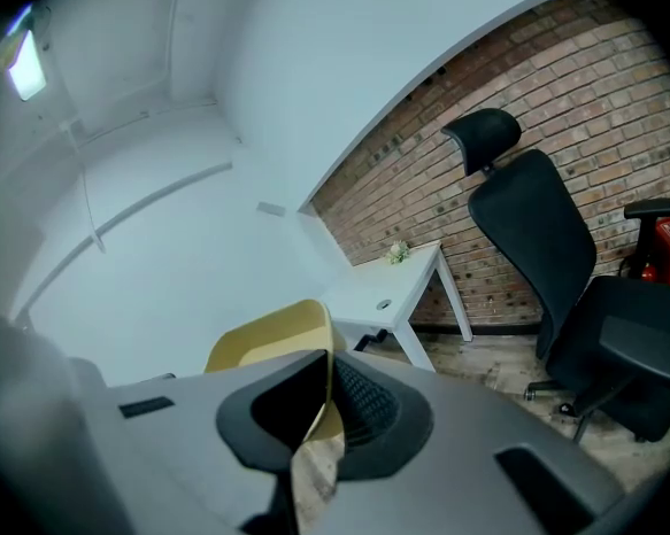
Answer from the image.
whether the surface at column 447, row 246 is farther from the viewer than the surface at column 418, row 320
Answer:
No
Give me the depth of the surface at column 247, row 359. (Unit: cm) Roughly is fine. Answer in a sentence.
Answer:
The surface at column 247, row 359 sits about 18 centimetres away.
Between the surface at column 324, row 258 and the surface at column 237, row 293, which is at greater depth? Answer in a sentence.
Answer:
The surface at column 324, row 258 is further away.
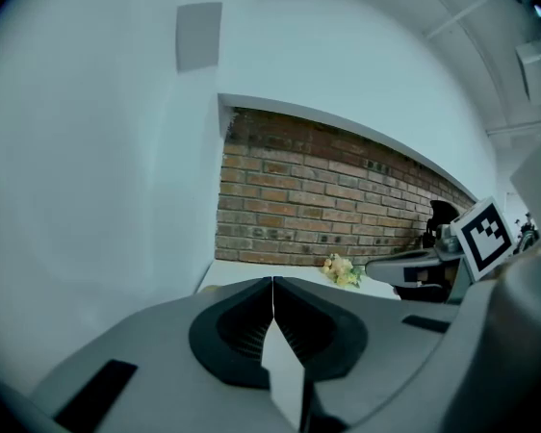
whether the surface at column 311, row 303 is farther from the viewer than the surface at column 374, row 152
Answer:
No
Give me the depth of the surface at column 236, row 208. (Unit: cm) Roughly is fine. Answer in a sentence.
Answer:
The surface at column 236, row 208 sits about 62 centimetres away.
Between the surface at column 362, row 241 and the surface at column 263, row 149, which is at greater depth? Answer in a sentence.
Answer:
The surface at column 362, row 241 is further away.
